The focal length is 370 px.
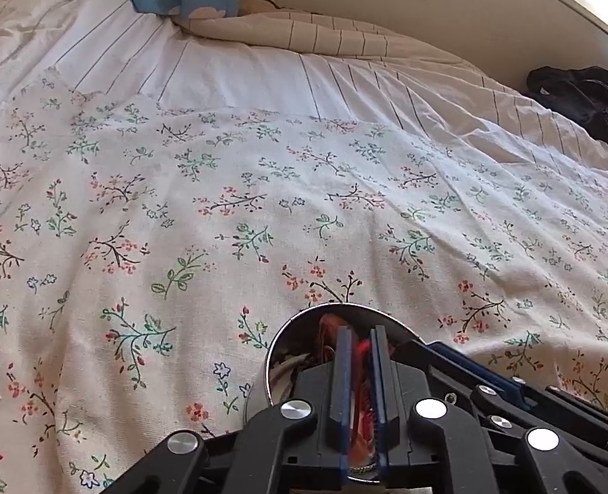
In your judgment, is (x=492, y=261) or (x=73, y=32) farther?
(x=73, y=32)

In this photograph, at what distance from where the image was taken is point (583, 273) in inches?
11.80

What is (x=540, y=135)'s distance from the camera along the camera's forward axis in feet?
2.119

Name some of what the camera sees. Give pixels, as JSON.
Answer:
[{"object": "red cord bracelet", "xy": [362, 411]}]

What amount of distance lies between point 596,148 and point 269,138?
765mm

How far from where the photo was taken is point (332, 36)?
71.8 centimetres

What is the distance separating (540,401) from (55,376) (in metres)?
0.250

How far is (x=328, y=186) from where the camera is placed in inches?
13.95

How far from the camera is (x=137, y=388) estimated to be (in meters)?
0.165

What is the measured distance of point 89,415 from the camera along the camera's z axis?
0.148m

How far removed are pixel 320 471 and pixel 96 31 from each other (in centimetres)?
69.5

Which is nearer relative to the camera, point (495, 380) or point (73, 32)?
point (495, 380)

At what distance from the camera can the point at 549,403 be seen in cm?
11.8

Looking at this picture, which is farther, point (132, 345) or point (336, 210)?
point (336, 210)

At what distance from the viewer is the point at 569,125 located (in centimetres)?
65.8

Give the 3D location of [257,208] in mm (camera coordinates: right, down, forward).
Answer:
(-38, -31, 296)

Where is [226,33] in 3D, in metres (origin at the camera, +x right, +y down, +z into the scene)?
(-0.186, -0.466, 0.697)

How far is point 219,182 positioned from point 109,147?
0.434 feet
